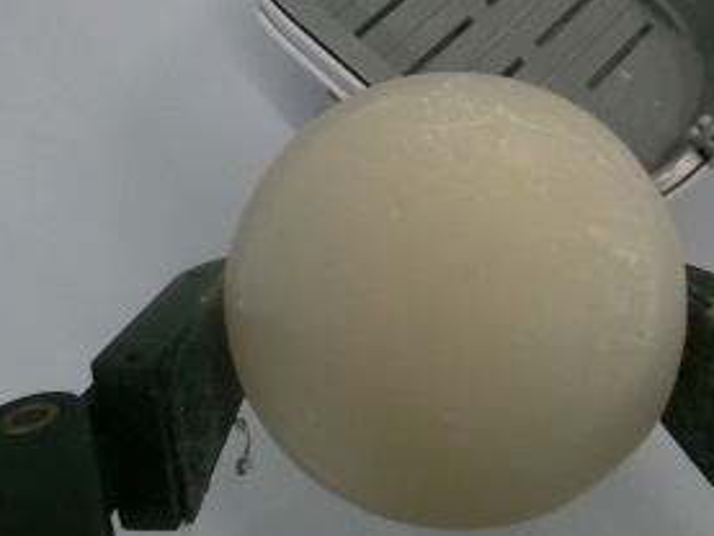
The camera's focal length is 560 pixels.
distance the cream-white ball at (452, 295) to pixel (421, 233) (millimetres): 9
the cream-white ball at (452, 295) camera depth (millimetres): 73
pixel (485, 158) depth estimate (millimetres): 71
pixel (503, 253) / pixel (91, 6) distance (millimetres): 195
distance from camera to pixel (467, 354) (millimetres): 73
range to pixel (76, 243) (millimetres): 197
